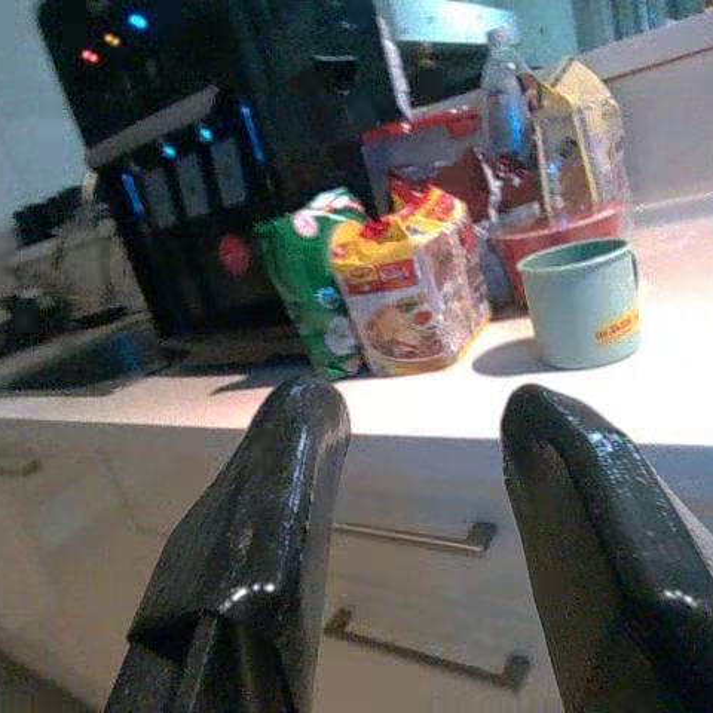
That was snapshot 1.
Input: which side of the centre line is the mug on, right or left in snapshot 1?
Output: Right
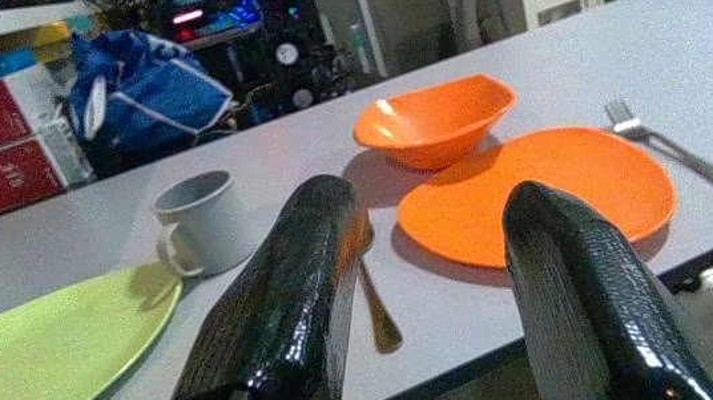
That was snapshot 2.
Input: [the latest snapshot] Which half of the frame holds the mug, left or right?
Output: Left
